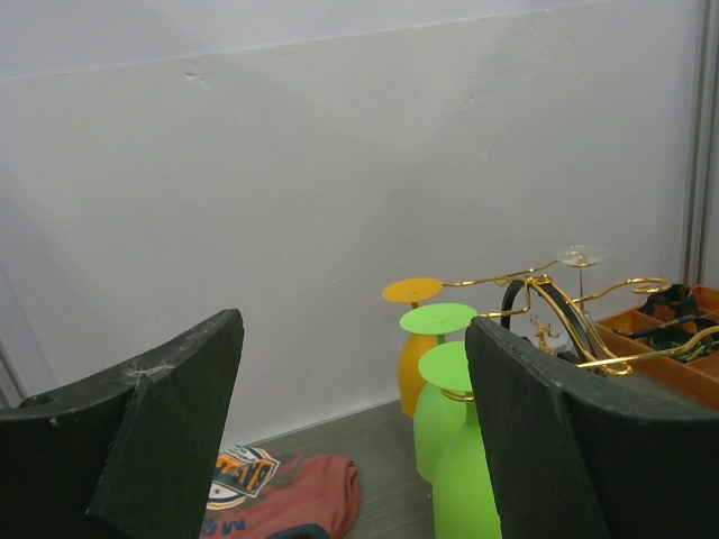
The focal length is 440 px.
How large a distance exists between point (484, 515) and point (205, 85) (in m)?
0.586

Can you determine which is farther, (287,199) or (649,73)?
(649,73)

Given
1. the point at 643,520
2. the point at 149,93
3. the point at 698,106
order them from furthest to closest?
the point at 698,106
the point at 149,93
the point at 643,520

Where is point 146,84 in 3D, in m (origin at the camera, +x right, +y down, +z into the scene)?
(-0.277, -0.243, 0.566)

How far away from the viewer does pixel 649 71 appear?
0.743 m

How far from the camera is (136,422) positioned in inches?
3.10

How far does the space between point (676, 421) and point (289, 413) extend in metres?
0.747

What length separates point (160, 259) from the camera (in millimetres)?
629

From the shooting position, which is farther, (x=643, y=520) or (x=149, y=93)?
(x=149, y=93)

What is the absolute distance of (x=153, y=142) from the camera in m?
0.586

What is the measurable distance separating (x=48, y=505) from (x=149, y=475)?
0.025m

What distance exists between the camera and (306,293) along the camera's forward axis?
699 millimetres

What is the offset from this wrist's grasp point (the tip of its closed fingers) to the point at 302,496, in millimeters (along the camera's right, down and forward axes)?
(-72, 276, 420)

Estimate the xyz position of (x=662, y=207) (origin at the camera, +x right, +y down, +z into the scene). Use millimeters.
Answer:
(576, -123, 830)

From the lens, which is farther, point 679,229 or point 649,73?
point 679,229

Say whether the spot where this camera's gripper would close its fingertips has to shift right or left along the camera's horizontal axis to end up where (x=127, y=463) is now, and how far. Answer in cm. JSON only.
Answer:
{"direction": "left", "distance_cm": 3.8}

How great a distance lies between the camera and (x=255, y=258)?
66.4 cm

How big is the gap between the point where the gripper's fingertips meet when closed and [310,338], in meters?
0.585

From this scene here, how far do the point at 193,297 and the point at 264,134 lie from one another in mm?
261

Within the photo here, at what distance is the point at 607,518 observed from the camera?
2.76 inches

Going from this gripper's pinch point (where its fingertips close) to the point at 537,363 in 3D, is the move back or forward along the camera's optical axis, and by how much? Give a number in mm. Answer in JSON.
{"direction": "back", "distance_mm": 51}

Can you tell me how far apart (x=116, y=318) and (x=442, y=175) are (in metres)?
0.538

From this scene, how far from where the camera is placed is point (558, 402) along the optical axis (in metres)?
0.081

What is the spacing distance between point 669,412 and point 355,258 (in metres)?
0.641

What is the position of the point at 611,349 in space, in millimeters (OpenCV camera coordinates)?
(435, 135, 754)

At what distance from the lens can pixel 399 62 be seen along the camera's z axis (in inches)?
25.15

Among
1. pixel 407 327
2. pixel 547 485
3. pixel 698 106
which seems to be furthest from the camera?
pixel 698 106
